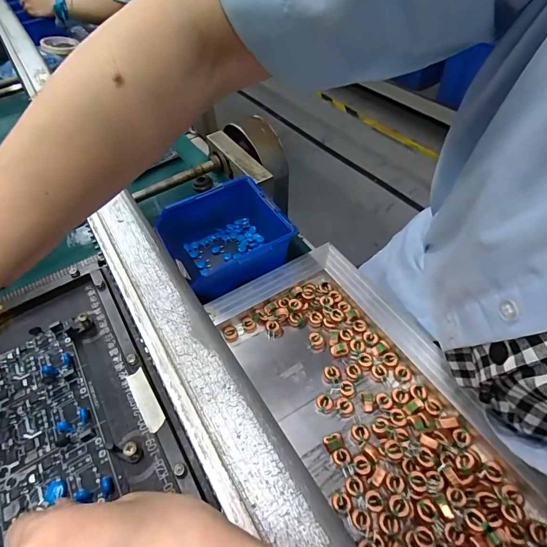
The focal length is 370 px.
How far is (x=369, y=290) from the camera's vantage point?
40.5cm

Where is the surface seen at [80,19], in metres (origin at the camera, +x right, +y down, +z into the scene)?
(-0.507, -0.667, 0.915)

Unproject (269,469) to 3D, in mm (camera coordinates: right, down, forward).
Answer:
(-4, 108, 212)

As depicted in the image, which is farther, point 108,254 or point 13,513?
point 108,254

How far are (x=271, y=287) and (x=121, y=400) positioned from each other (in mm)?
202

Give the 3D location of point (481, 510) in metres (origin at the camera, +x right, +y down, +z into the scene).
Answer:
(0.147, 0.169, 0.290)

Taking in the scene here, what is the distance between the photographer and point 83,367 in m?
0.262

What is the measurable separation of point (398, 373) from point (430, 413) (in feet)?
0.133

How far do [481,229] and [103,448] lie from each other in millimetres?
253

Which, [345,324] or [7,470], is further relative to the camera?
[345,324]

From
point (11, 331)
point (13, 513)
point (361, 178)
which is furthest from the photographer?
point (361, 178)

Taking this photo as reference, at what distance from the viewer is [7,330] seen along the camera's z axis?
11.22 inches

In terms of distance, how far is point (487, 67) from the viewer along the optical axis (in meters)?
0.204

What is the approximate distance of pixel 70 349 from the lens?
0.890 feet

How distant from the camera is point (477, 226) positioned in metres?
0.210

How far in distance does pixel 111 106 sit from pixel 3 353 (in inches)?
8.64

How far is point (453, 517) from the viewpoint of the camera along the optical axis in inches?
11.25

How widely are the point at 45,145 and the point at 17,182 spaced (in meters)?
0.021

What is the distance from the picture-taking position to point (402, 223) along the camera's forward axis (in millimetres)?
1410

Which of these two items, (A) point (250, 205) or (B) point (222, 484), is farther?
(A) point (250, 205)

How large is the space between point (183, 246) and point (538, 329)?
1.207 ft

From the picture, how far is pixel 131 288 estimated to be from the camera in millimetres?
295

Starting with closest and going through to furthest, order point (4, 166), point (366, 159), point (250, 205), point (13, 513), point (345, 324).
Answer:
point (4, 166)
point (13, 513)
point (345, 324)
point (250, 205)
point (366, 159)
